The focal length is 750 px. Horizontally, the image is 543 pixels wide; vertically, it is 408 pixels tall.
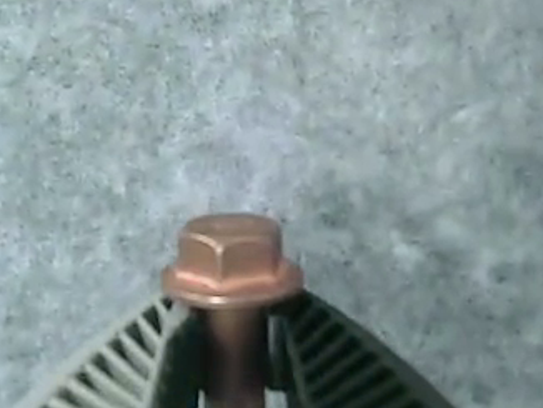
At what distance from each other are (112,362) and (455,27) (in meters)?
0.102

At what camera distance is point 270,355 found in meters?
0.117

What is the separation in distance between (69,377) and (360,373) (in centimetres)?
3.9

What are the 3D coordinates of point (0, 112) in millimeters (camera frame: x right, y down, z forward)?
(-59, -20, 168)

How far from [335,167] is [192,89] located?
3.6 cm

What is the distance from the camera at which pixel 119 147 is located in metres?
0.163

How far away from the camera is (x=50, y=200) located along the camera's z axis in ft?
0.535

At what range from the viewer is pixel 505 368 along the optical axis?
0.145m

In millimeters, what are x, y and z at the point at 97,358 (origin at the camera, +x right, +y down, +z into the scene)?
(-24, 22, 105)

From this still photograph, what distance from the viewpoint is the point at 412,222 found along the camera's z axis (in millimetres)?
153

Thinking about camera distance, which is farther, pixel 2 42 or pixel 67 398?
pixel 2 42

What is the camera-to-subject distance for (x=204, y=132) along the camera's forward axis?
0.161 metres

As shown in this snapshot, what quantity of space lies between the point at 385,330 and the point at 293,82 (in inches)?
2.20

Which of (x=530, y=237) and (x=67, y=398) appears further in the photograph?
(x=530, y=237)

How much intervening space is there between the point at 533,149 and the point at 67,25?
0.104 meters

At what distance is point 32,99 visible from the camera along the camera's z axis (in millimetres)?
167

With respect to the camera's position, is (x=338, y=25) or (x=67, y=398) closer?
(x=67, y=398)

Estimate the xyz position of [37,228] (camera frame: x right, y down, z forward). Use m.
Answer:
(-0.050, 0.005, 0.162)

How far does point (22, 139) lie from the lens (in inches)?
6.54

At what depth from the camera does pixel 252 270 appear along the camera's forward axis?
0.114m

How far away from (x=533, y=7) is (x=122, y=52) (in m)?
0.089
